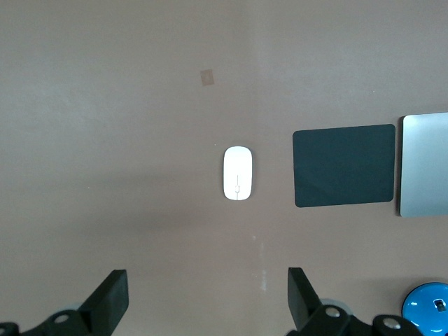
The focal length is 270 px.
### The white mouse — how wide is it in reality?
5.8 cm

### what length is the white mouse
11.1 cm

